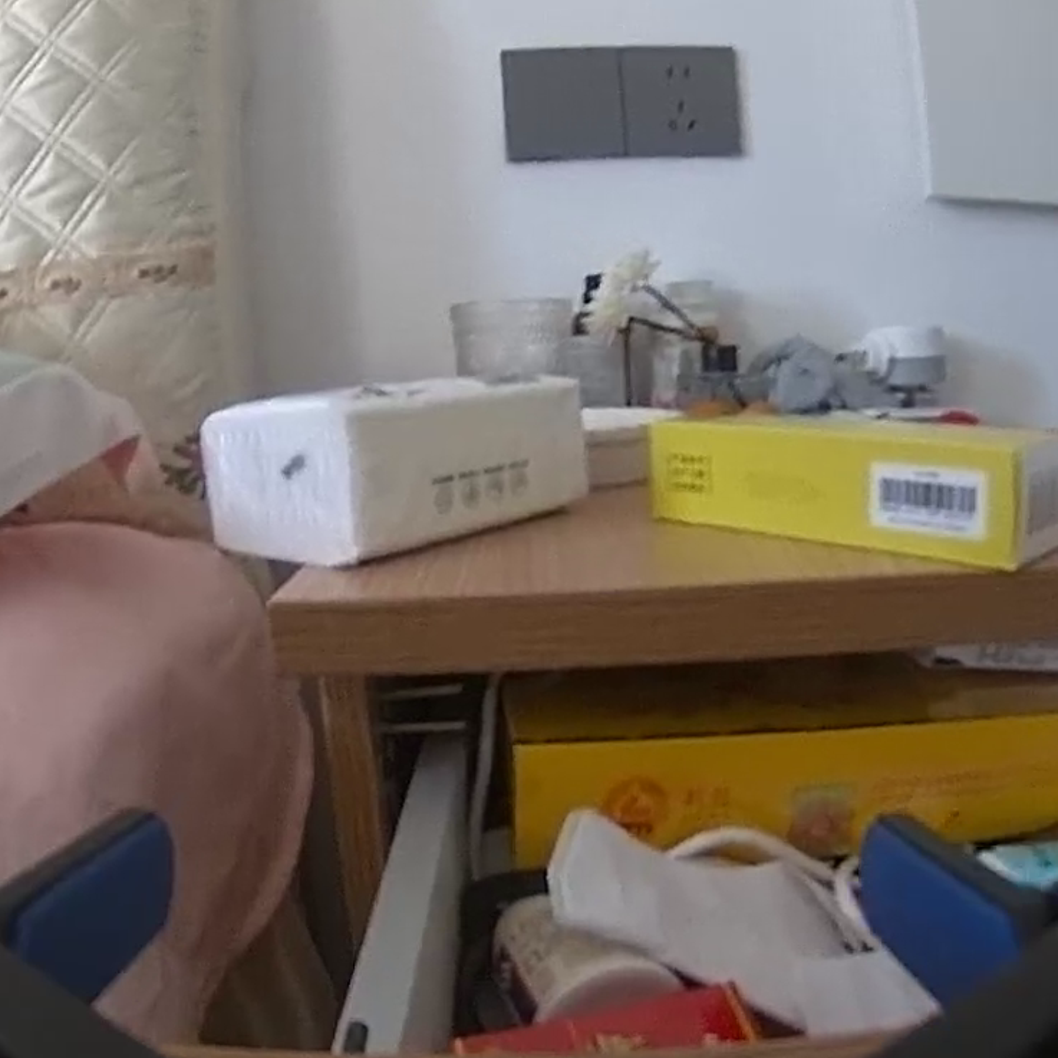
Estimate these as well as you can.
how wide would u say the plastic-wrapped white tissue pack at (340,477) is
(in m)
0.06 m
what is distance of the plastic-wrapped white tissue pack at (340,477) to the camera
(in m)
0.36 m
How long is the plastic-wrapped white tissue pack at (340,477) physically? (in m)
0.16 m
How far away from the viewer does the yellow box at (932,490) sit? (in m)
0.33 m
